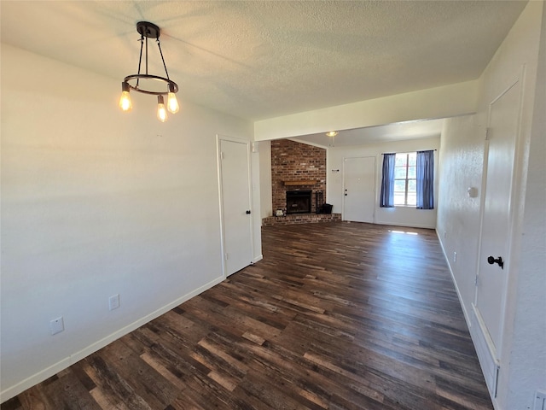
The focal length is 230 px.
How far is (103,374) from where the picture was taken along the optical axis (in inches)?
69.2

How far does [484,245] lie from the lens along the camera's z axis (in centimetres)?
186

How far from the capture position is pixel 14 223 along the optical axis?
1.57 metres

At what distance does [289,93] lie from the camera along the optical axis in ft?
8.15

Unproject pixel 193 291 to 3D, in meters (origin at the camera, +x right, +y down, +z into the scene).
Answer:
(-0.99, 1.08, 2.87)

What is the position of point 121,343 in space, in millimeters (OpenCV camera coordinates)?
(-1366, 1251, 2082)

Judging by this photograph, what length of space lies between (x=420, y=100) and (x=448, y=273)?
2.46 metres

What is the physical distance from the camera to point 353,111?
2.86m

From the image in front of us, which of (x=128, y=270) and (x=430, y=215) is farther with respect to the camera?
(x=430, y=215)

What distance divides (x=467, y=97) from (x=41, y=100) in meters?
3.65

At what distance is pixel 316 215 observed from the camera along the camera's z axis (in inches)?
287

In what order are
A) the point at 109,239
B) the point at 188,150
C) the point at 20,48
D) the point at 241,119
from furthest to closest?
the point at 241,119, the point at 188,150, the point at 109,239, the point at 20,48

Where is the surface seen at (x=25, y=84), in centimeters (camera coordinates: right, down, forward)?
(-171, -83, 159)

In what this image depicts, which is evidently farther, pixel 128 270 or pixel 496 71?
pixel 128 270

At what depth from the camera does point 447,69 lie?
1994mm

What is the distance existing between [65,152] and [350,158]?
22.5 feet

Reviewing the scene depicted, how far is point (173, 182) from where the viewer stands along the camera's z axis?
2574 mm

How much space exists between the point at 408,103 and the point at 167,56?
7.95 ft

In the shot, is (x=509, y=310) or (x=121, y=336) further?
(x=121, y=336)

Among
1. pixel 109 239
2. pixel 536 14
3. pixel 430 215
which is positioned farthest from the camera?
pixel 430 215

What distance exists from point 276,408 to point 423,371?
1110 mm

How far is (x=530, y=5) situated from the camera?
1.22m

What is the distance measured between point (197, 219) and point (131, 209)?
2.63 ft
